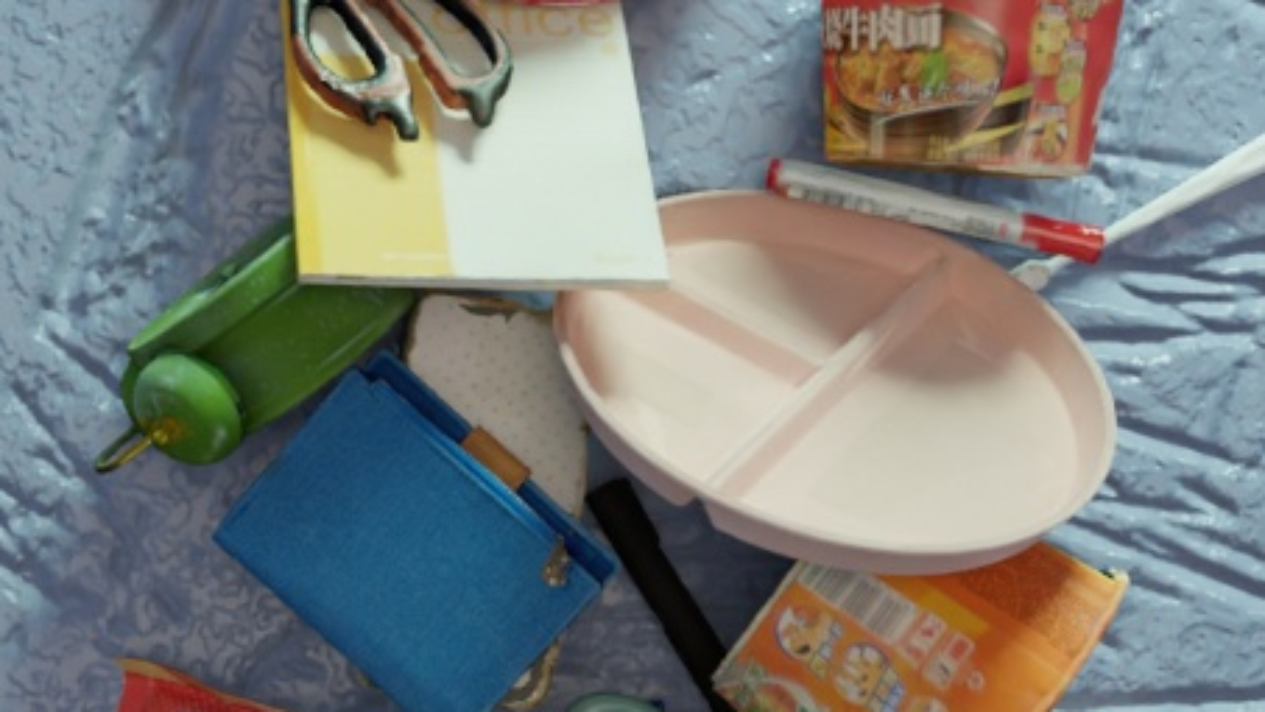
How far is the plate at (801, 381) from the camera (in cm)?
102.4
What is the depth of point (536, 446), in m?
1.037
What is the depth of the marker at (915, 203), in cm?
109.1
